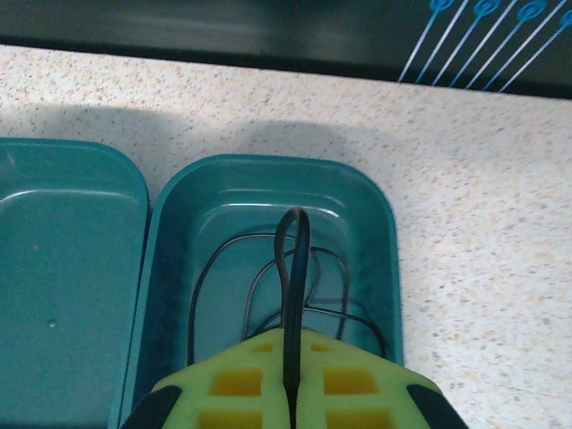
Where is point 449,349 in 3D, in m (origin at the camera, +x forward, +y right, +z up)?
(0.281, 0.131, -0.107)

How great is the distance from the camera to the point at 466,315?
290 millimetres

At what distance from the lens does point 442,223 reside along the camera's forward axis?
313 mm

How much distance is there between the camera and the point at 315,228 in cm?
29.7

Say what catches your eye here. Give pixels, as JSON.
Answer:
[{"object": "black cable", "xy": [293, 250]}]

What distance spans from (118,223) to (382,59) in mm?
286

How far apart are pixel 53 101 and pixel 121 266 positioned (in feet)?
0.577

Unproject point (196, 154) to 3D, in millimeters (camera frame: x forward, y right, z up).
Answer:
(316, -82, 58)

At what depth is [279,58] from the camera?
0.344m

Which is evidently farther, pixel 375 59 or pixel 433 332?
pixel 375 59

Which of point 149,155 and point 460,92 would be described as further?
point 460,92

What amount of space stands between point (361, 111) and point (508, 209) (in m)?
0.165

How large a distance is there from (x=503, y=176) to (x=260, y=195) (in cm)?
23.3

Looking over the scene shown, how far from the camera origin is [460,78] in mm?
355

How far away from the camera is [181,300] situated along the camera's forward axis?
271mm

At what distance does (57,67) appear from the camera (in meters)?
0.333

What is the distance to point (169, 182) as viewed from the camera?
237mm
